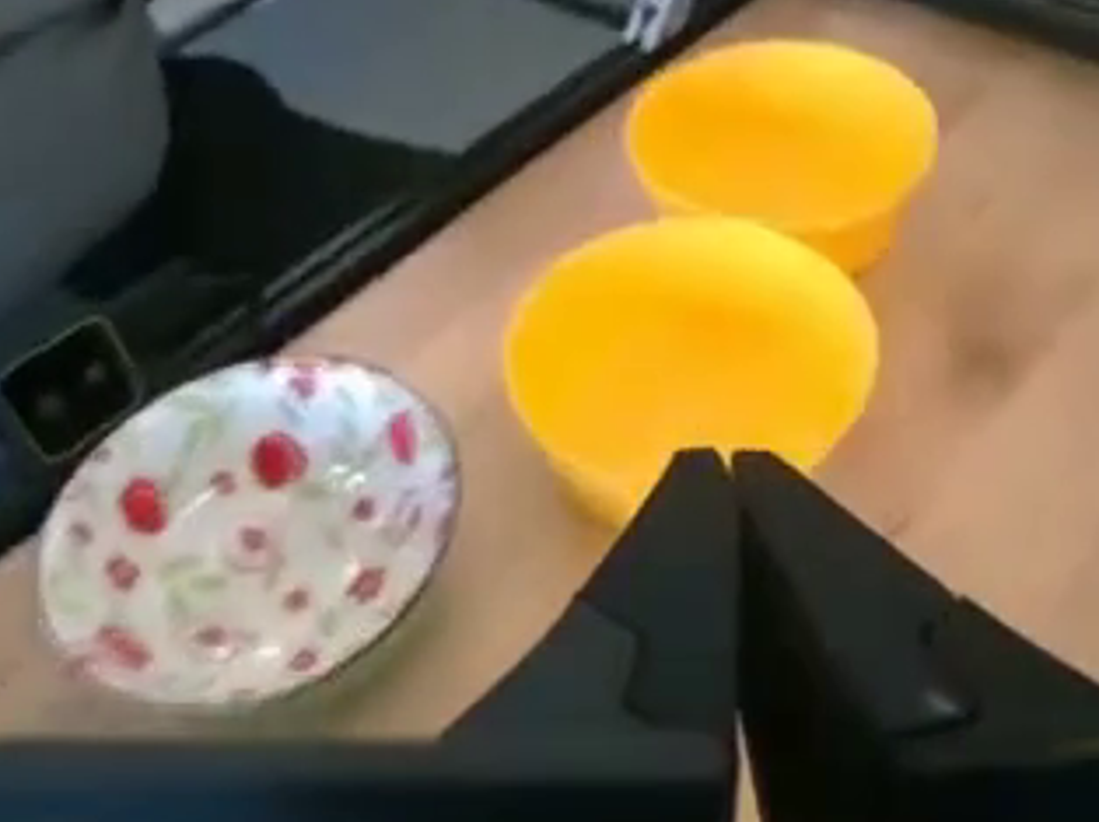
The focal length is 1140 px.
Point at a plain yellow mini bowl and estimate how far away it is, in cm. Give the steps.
Pixel: (785, 127)
Edge pixels: (640, 93), (917, 181)
Apparent size = sqrt((917 - 640)^2 + (181 - 93)^2) = 291 px
Real size: about 12.6 cm
Depth = focal length * real size / apparent size = 1140 * 12.6 / 291 = 49.4 cm
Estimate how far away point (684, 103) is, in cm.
50.5
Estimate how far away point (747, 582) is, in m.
0.083
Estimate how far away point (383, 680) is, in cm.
34.9
